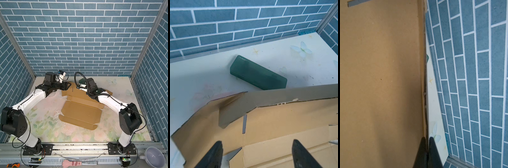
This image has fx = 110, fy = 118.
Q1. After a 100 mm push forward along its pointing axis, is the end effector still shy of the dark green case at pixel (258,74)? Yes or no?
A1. yes

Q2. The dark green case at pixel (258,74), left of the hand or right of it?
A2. right

